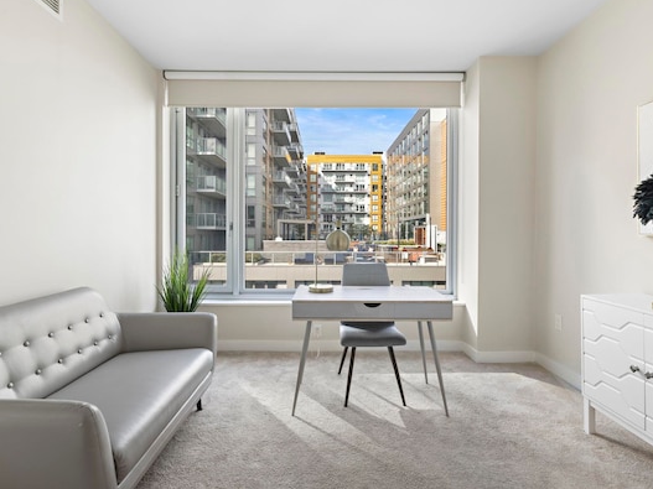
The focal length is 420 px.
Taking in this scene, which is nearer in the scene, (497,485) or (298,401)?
(497,485)

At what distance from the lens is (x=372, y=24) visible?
293 centimetres

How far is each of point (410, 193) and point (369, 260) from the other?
30.9 inches

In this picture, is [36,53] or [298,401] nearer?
[36,53]

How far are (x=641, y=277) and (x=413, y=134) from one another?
2359mm

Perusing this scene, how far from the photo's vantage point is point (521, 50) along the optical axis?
11.1 ft

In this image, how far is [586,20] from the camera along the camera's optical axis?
9.46 ft

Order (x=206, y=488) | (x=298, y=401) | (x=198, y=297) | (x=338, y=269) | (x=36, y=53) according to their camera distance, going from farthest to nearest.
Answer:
(x=338, y=269) → (x=198, y=297) → (x=298, y=401) → (x=36, y=53) → (x=206, y=488)

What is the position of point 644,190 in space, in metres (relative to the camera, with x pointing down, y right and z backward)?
(-0.25, 1.47, -1.94)

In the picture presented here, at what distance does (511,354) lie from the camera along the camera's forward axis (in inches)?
140

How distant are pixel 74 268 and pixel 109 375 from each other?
0.85m

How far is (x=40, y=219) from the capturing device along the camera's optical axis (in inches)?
88.9

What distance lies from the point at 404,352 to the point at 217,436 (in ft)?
6.71

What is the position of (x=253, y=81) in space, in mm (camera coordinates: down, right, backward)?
(-1479, -661, -3800)

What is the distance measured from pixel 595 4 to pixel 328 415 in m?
3.11

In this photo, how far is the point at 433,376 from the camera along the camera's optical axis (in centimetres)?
316

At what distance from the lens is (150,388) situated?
74.3 inches

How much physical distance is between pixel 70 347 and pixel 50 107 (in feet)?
4.35

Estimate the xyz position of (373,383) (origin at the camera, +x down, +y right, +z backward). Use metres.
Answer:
(1.01, 0.34, -3.07)

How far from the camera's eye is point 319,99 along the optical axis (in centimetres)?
380

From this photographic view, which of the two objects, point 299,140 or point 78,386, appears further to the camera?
point 299,140

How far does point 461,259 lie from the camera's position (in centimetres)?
393

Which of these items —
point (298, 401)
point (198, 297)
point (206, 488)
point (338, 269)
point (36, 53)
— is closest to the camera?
point (206, 488)
